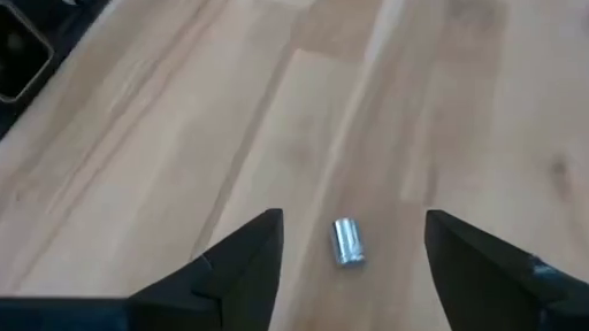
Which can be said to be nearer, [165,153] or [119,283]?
[119,283]

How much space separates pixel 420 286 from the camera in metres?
0.177

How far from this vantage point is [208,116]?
225 millimetres

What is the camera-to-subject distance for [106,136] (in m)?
0.223

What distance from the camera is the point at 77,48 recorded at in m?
0.253

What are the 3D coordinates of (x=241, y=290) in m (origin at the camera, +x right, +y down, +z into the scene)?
(-0.009, 0.023, 0.068)

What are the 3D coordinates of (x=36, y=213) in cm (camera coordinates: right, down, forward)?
(-13.5, 2.5, 20.4)

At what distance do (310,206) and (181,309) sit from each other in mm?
153

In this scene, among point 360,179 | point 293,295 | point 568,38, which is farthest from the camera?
point 568,38

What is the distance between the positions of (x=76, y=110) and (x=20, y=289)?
0.334 ft

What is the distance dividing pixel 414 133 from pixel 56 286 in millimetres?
201

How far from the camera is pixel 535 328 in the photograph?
5.8 cm

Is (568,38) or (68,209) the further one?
(568,38)

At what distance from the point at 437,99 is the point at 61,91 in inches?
9.14

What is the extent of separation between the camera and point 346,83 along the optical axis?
0.755 feet

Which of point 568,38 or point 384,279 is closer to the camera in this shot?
point 384,279

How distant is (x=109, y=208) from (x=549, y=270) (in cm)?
19.9

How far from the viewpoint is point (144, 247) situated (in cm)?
19.3

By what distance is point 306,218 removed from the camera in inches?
7.68

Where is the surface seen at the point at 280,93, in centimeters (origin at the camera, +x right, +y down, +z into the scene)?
(-0.8, -4.4, 22.9)

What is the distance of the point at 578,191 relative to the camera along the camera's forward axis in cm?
19.1

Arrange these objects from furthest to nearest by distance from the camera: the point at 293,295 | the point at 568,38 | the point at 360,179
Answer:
1. the point at 568,38
2. the point at 360,179
3. the point at 293,295

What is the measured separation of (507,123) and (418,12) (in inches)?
3.97
